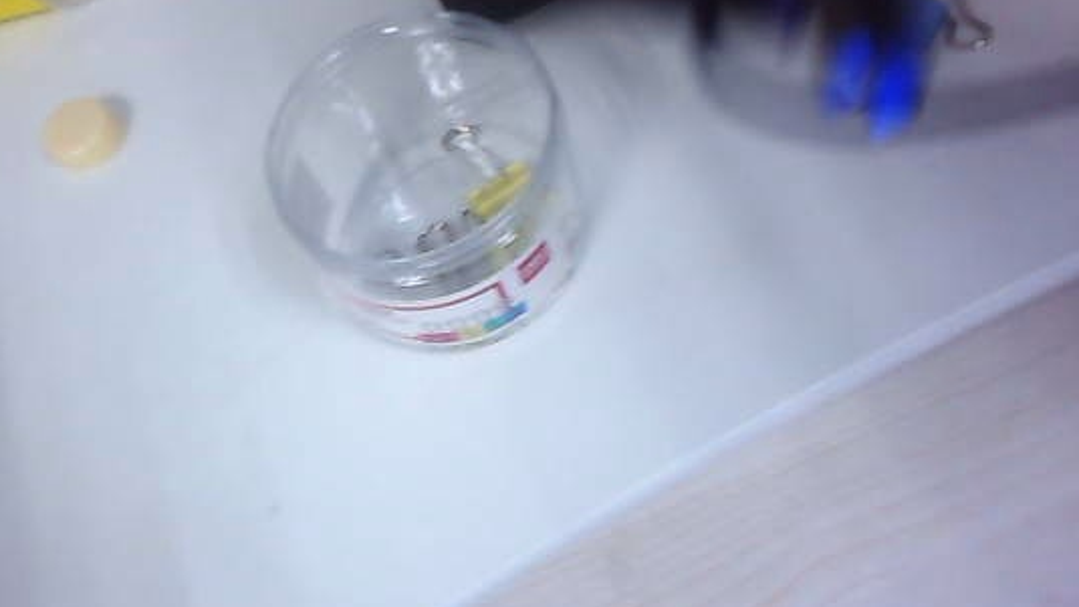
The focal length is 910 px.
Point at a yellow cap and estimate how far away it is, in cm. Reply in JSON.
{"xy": [83, 132], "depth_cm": 41.1}
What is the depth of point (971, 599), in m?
0.315
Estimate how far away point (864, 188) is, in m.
0.321
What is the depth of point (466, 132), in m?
0.365
